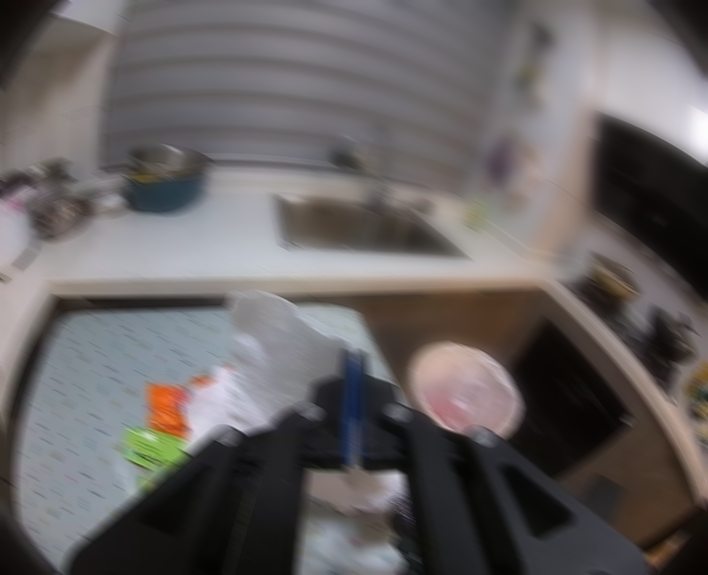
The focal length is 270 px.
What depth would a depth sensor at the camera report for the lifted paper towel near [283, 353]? Its depth is about 5.7 in.
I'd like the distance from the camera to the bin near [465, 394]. 23.6 in or so.
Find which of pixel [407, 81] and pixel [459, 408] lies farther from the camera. pixel [407, 81]
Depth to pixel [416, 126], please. About 39.6 in.
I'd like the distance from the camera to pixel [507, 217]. Roughly 41.8 in from the viewpoint.
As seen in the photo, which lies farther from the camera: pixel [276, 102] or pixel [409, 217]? I'd go with pixel [409, 217].
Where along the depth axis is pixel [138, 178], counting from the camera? I'd say 20.2 in.
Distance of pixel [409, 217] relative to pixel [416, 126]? It comes to 16.5 in.
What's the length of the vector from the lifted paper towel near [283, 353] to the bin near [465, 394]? About 23.5 in.
